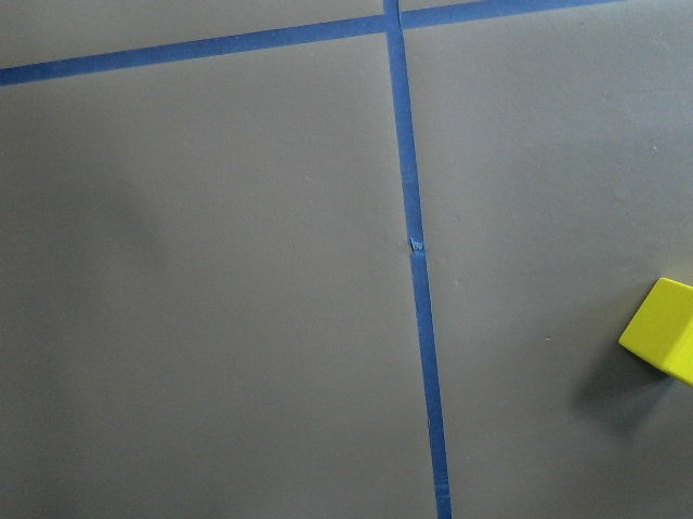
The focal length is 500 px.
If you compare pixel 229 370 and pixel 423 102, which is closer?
pixel 423 102

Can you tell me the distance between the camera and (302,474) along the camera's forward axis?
13.31 inches

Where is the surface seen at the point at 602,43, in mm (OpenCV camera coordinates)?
(149, -128, 292)

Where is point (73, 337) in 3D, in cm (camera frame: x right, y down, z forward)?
(-17.7, 4.9, 32.5)

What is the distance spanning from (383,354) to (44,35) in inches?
11.07

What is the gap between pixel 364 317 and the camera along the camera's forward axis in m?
0.32

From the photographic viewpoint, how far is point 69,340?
1.067ft

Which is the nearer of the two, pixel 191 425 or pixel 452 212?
pixel 452 212

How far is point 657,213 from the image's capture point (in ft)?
1.01

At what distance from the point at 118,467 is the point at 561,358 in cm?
30.2

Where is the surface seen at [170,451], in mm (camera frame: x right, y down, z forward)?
(-118, 127, 337)

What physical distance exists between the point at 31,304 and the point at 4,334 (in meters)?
0.03

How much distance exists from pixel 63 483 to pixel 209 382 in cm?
12.8

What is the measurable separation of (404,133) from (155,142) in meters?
0.15

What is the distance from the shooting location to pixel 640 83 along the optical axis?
29.6cm

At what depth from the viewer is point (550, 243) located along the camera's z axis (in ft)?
1.02

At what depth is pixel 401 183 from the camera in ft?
1.01

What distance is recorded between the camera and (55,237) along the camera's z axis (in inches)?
12.38

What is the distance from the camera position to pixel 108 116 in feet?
0.99

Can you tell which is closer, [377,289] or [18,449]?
[377,289]

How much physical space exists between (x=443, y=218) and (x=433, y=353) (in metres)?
0.09
